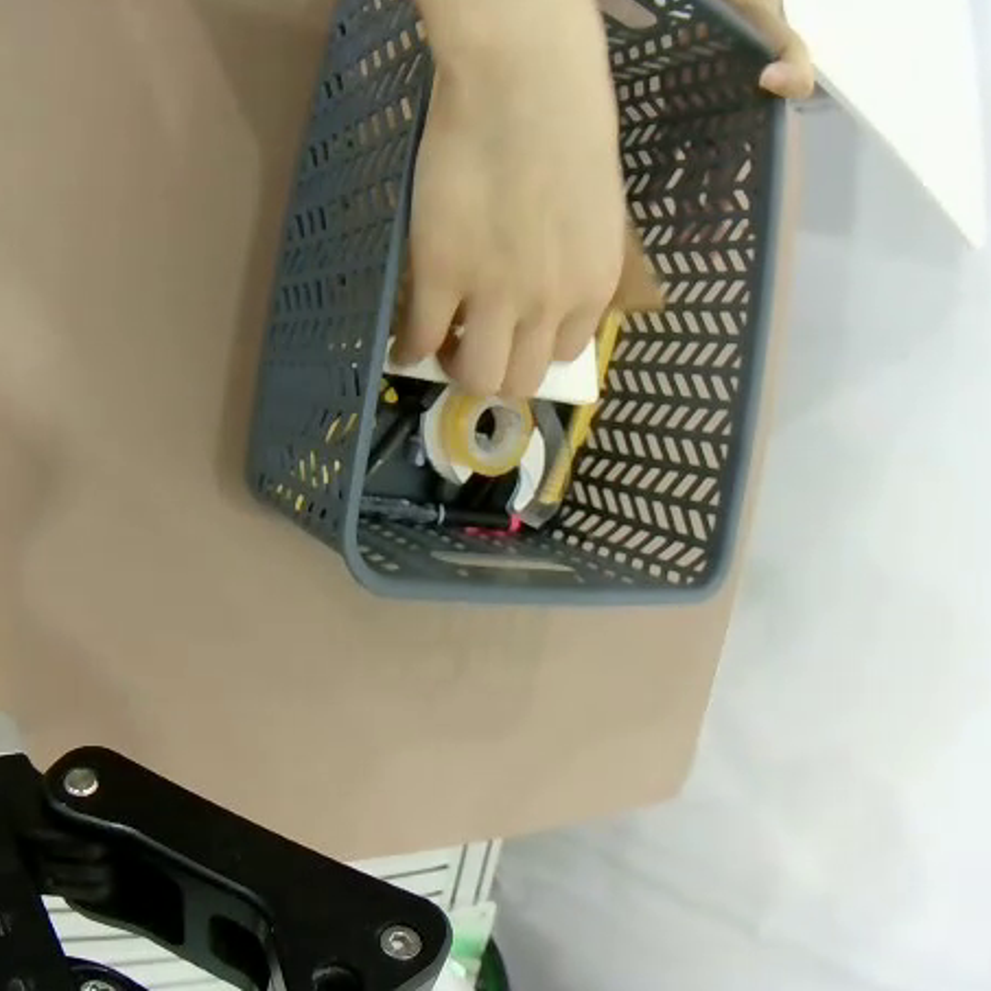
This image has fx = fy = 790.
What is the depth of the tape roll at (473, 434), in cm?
39.1
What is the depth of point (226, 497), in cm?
37.3
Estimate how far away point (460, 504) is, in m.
0.395
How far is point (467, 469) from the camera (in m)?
0.380
